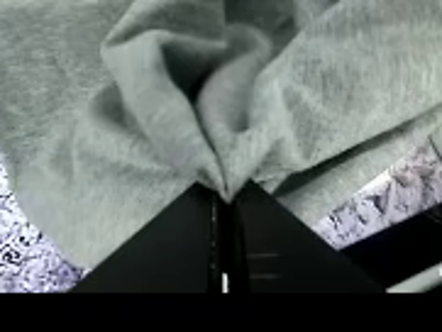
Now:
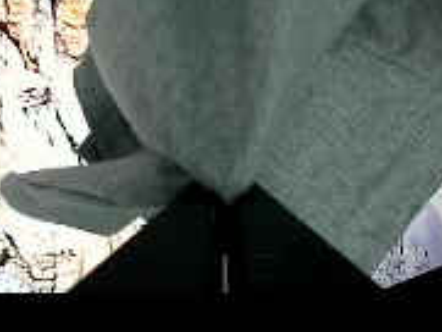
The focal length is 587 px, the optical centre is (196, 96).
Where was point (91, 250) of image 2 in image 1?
[0, 232]
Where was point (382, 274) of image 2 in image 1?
[340, 226]
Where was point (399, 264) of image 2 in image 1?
[360, 213]
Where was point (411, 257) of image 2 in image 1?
[374, 204]
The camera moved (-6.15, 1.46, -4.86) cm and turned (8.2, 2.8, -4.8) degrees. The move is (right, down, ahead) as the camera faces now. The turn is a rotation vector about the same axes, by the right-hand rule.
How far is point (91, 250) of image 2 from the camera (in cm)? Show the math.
Match in image 1: (0, 232)
Lens distortion: small
Corrected for the turn = (0, 232) rotated by (-8.2, -2.8, 4.8) degrees = (-57, 308)
Parallax in x = -57 - 91 = -148 px
Pixels from centre = -57 - 196 = -253 px
Depth = (focal length * move right - pixels from centre * move ahead) / parallax = (587 * (-6.15) - (-253) * (-4.86)) / (-148) = (-3610.05 - 1229.58) / (-148) = -4839.63 / (-148) = 32.7 cm
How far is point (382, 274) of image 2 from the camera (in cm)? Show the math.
Match in image 1: (340, 226)
Lens distortion: small
Corrected for the turn = (340, 226) rotated by (-8.2, -2.8, 4.8) degrees = (300, 327)
Parallax in x = 300 - 382 = -82 px
Pixels from centre = 300 - 196 = 104 px
Depth = (focal length * move right - pixels from centre * move ahead) / parallax = (587 * (-6.15) - 104 * (-4.86)) / (-82) = (-3610.05 - (-505.44)) / (-82) = -3104.61 / (-82) = 37.9 cm
